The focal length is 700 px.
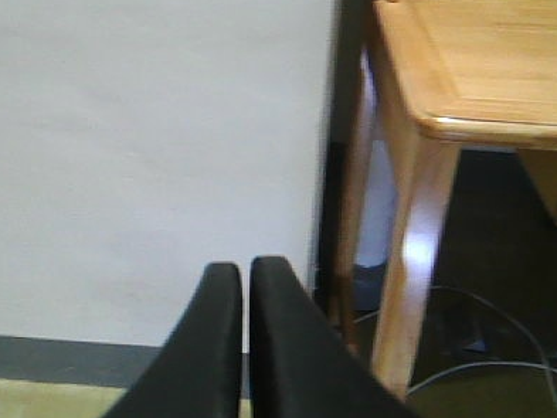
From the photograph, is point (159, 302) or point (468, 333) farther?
point (468, 333)

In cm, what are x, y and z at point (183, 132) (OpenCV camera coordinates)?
(-11.8, -9.5, 86.7)

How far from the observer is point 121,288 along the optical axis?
3.292ft

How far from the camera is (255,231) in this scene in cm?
96.2

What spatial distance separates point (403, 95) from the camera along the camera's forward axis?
615mm

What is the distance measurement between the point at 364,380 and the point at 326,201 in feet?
3.422

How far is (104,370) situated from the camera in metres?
1.105

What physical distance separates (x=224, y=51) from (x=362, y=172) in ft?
1.040

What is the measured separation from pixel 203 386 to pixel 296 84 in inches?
30.71

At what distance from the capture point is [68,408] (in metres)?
1.096

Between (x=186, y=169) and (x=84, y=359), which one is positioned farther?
(x=84, y=359)

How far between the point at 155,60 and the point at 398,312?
396mm

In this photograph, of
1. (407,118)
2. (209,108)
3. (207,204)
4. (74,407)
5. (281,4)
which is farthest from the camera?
(74,407)

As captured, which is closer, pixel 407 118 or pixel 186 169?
pixel 407 118

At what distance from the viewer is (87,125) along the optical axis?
858mm

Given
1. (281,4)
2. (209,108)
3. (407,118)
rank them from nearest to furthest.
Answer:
1. (407,118)
2. (281,4)
3. (209,108)

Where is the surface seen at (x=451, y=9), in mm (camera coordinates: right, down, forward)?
(183, -211, 737)

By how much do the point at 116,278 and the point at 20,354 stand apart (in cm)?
34.5

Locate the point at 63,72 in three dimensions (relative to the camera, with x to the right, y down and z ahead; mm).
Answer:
(-257, -162, 816)

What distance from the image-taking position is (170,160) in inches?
35.02

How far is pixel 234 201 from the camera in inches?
36.68

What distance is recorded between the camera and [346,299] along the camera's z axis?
3.763ft

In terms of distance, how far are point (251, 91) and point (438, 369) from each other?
0.608 meters
